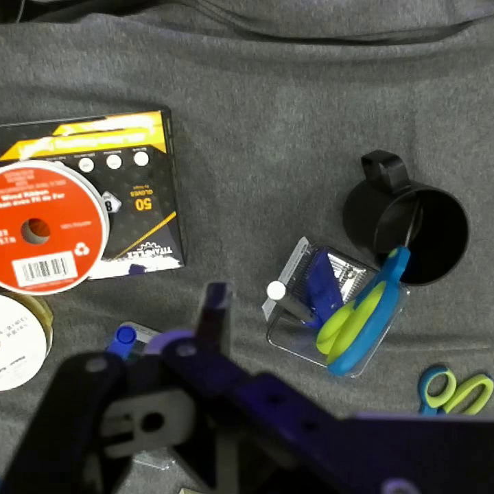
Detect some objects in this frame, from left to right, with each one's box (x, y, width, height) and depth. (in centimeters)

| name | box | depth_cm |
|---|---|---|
| clear plastic container | [262, 237, 147, 140] | 52.8 |
| white marker | [267, 281, 47, 42] | 37.3 |
| blue plastic clip | [306, 248, 38, 81] | 45.2 |
| blue green scissors | [316, 246, 94, 129] | 38.2 |
| black mug | [343, 150, 126, 135] | 41.0 |

